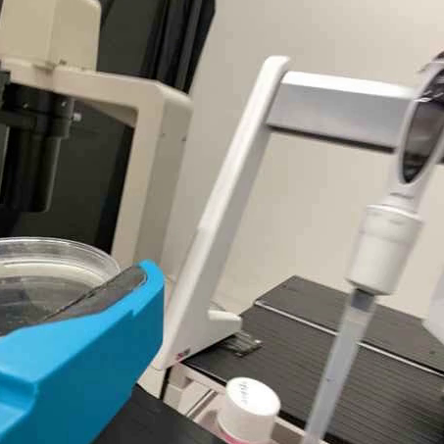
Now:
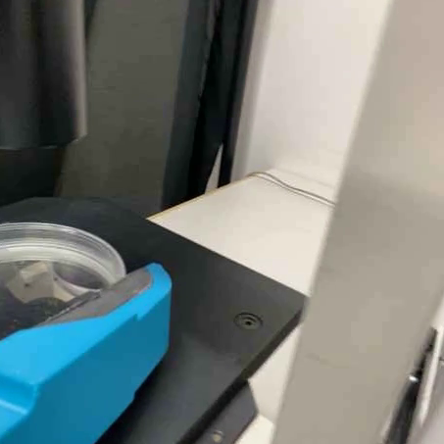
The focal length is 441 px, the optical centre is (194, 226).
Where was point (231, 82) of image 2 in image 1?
hidden
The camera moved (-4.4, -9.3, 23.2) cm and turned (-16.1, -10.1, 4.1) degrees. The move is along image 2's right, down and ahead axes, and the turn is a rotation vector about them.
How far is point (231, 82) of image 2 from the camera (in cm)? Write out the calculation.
Match in image 1: hidden, so can't triangulate
Estimated depth ≈ 82.0 cm
